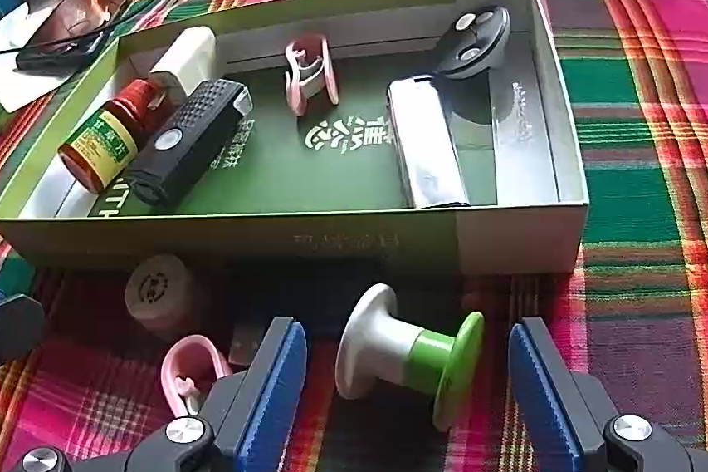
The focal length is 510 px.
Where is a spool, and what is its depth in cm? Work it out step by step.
Position in the image: (385, 347)
Edge pixels: (343, 335), (473, 375)
Span in pixels = √((473 − 343)² + (375 − 335)²) = 136 px
Real span ≈ 3.5 cm
Distance = focal length × real span / span in pixels = 510 × 3.5 / 136 = 13.1 cm
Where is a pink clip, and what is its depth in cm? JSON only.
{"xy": [191, 366], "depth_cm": 14.5}
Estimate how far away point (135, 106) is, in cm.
22.2
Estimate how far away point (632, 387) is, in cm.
13.2
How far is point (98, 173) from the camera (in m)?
0.208
